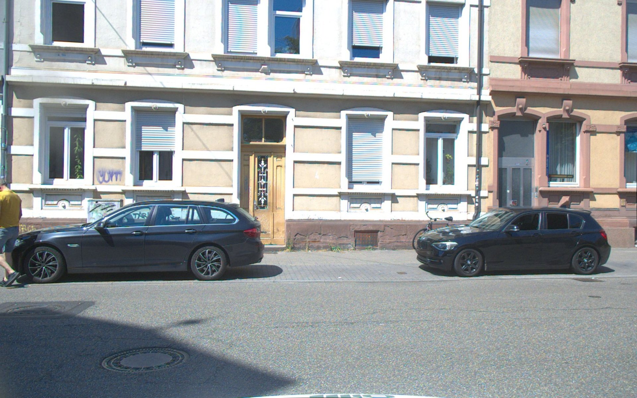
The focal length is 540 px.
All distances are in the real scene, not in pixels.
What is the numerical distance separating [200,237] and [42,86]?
738 cm

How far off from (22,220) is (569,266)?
11068mm

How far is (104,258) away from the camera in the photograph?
9.87 m

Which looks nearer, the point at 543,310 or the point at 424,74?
the point at 543,310

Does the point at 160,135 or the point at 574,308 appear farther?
the point at 160,135

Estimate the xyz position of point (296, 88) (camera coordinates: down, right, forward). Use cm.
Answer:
(-293, -79, 1532)

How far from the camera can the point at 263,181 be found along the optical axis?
1557 centimetres

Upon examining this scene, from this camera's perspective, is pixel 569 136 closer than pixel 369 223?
No

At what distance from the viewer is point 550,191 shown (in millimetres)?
16507

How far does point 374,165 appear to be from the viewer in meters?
15.9

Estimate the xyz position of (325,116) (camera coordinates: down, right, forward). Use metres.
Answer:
(-2.19, 0.05, 15.56)

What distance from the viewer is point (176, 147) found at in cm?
1500

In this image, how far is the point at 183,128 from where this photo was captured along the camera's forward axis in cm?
1490

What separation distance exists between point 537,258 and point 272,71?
8547 millimetres

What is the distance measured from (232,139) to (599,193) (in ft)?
37.5

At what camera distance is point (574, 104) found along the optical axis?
1668 cm

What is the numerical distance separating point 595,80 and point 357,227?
8778mm

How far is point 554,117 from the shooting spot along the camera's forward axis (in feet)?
54.9

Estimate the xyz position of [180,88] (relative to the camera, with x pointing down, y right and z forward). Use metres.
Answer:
(-2.83, -3.94, 14.75)

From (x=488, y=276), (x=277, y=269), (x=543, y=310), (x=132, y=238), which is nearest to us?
(x=543, y=310)

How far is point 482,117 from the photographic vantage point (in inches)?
640

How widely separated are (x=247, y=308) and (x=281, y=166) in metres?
8.58

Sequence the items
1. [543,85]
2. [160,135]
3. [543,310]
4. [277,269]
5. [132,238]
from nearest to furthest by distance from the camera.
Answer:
[543,310], [132,238], [277,269], [160,135], [543,85]
